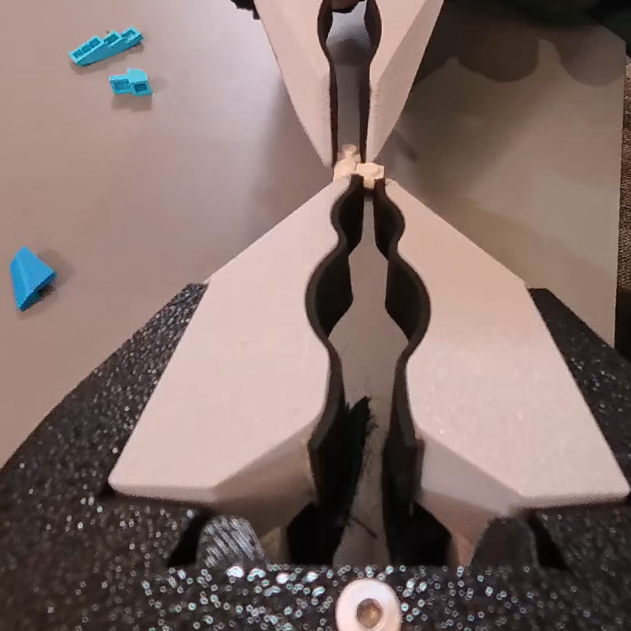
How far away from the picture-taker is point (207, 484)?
6.9 cm

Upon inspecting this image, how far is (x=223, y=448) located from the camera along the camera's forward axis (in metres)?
0.073

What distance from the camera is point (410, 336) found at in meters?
0.103

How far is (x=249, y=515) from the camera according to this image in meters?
0.072

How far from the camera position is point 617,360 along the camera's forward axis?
0.080 metres

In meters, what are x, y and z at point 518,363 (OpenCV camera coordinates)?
(0.031, 0.007, 0.080)

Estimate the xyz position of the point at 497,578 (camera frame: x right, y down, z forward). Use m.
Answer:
(0.018, 0.025, 0.055)

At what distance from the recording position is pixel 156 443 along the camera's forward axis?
7.4cm

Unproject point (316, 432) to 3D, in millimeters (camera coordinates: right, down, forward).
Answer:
(1, 15, 74)

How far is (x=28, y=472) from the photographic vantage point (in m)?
0.072

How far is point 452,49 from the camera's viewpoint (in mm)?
253

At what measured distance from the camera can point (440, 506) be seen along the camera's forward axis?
75 mm
